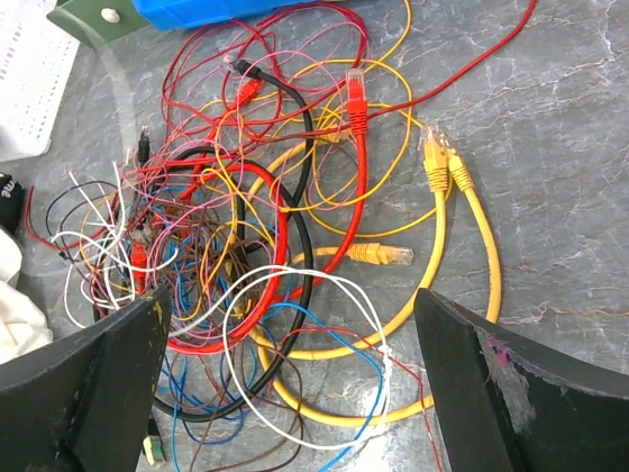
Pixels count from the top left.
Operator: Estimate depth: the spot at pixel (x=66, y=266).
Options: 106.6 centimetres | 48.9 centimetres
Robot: 48.9 centimetres
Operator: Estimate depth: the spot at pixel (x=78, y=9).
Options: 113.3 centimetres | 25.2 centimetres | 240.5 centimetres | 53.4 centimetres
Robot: 53.4 centimetres
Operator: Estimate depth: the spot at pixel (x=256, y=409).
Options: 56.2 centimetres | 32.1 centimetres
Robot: 32.1 centimetres
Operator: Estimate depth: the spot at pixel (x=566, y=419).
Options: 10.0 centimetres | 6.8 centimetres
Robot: 6.8 centimetres
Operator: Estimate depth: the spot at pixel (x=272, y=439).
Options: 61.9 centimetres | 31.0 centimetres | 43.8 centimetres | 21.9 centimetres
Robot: 31.0 centimetres
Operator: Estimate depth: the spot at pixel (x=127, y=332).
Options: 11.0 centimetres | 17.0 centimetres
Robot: 11.0 centimetres
